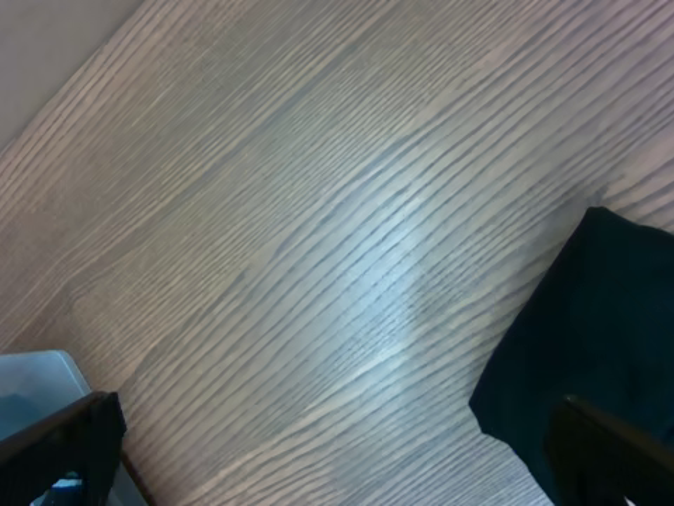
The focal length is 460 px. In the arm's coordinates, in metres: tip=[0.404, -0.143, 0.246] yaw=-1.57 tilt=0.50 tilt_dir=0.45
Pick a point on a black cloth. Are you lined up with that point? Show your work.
Black cloth: pixel (641, 335)
Where the gripper would land: (413, 302)
Offset right in the picture ≈ 0.141 m
Offset up in the picture ≈ -0.013 m
Picture right, in the arm's axes = (cos(yaw), sin(yaw)) = (cos(-1.57), sin(-1.57)) = (0.001, -1.000)
Picture up, in the arm's axes = (-sin(yaw), cos(yaw)) = (1.000, 0.001)
Move = offset right · picture right + offset up · picture up = 0.141 · (0.001, -1.000) + (-0.013) · (1.000, 0.001) = (-0.013, -0.141) m
New position = tip + move = (0.404, -0.143) + (-0.013, -0.141) = (0.391, -0.284) m
Length of the move = √((-0.013)² + (-0.141)²) = 0.142 m
Lined up (within 0.02 m)? 0.142 ≥ 0.02, so no
